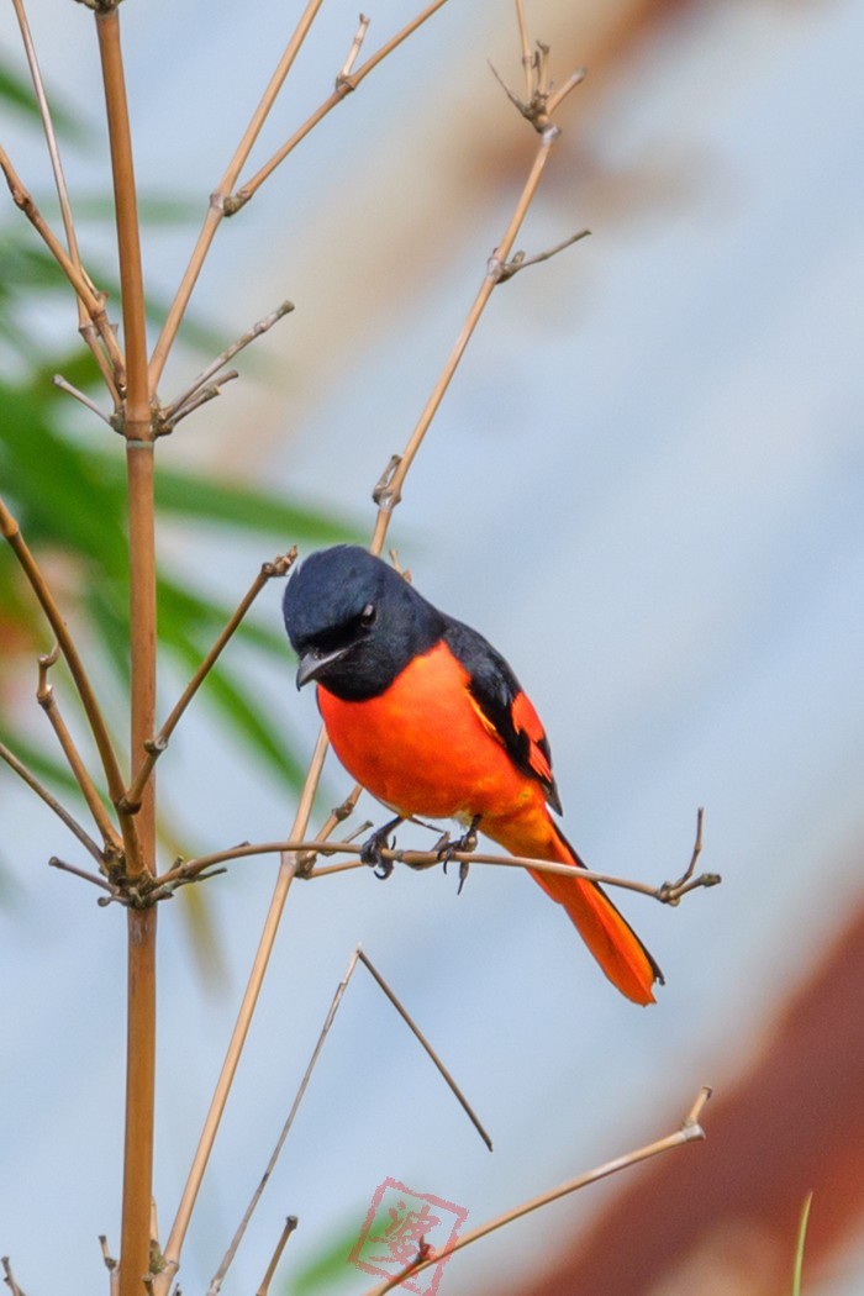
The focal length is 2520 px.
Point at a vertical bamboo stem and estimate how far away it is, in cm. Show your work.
Position in the image: (141, 670)
Opposite edges: (114, 8), (141, 1287)
Apparent size = √((141 − 114)² + (1287 − 8)²) = 1279 px
True size ≈ 31.5 cm
Distance from the camera = focal length × true size ÷ apparent size = 2520 × 31.5 ÷ 1279 = 62.1 cm
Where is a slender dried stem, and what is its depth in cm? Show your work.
Position in the image: (428, 862)
Opposite edges: (168, 870), (716, 881)
Apparent size = √((716 − 168)² + (881 − 870)²) = 548 px
True size ≈ 13.2 cm
Distance from the camera = focal length × true size ÷ apparent size = 2520 × 13.2 ÷ 548 = 60.7 cm
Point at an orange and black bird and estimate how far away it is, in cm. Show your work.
Position in the image: (443, 731)
Opposite edges: (304, 564), (653, 1000)
Apparent size = √((653 − 304)² + (1000 − 564)²) = 558 px
True size ≈ 18.5 cm
Distance from the camera = focal length × true size ÷ apparent size = 2520 × 18.5 ÷ 558 = 83.5 cm
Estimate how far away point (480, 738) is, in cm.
85.0
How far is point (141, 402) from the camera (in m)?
0.635
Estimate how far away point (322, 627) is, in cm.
76.2
